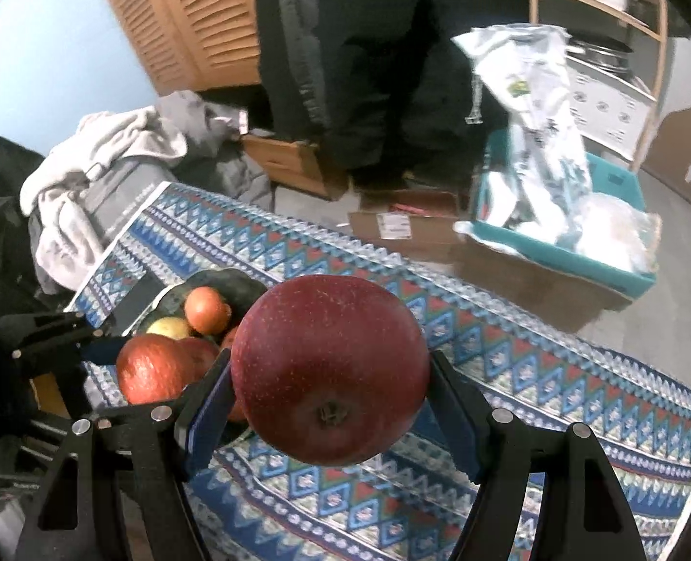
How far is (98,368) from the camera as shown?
34.9 cm

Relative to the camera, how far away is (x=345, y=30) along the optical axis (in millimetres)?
324

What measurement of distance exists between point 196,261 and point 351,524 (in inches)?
17.16

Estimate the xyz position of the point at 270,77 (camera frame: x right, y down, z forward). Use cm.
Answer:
(-15.3, -42.8, 51.2)

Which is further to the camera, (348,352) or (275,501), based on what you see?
(275,501)

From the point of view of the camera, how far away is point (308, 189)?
932 millimetres

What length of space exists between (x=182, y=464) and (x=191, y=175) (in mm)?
906

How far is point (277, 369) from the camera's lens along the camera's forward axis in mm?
78

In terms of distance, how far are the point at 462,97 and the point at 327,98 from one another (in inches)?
9.13

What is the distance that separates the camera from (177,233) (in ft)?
1.583

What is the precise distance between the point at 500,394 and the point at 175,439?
0.994ft

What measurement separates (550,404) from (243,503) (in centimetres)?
33.5

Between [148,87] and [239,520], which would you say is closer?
[239,520]

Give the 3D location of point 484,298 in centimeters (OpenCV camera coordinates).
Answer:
(15.4, 2.0, 30.5)

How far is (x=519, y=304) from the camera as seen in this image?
50.7 cm

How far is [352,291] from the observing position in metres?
0.092

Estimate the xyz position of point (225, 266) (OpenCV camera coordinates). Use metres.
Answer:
(-0.183, -0.021, 0.432)

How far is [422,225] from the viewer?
67.5 cm

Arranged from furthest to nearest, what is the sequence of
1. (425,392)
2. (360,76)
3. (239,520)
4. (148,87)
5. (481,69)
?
(148,87), (360,76), (481,69), (239,520), (425,392)

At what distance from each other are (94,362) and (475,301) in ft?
1.131

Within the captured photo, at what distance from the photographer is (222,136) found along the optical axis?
2.580 feet

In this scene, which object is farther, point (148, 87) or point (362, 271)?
point (148, 87)

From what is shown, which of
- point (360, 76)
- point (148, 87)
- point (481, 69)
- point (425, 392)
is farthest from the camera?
point (148, 87)
